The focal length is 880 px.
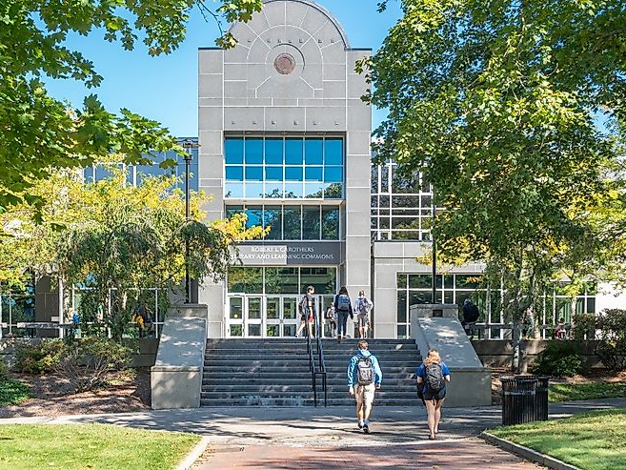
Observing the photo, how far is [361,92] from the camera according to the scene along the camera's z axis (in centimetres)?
4026

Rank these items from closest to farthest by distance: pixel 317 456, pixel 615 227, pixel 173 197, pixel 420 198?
pixel 317 456, pixel 615 227, pixel 173 197, pixel 420 198

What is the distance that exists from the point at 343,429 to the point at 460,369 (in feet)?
18.2

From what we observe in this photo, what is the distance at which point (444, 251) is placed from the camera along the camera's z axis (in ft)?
75.2

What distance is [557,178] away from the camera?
20.1 metres

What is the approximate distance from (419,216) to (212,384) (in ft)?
87.9

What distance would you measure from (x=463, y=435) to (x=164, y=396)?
7970mm

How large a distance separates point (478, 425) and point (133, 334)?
1178cm

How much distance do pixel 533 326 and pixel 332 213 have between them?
1473cm

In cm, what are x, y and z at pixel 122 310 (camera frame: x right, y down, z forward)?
(-524, 207, 2425)

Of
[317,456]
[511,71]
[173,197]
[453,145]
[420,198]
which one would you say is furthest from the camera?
[420,198]

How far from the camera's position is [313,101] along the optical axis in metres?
40.2

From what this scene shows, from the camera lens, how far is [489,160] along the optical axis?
18.3 m

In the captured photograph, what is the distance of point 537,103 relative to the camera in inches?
592

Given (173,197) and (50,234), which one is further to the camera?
(173,197)

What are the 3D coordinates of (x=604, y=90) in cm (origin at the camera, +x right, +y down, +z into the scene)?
(591, -294, 1802)

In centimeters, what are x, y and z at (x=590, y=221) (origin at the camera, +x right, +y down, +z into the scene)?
(815, -39, 2612)

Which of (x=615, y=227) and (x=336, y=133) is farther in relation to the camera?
(x=336, y=133)

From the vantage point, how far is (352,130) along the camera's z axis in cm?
4038

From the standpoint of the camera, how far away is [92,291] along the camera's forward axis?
2423 centimetres

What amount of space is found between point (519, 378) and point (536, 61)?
5913 millimetres

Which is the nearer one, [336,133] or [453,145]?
[453,145]

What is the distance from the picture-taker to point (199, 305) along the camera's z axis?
24281mm
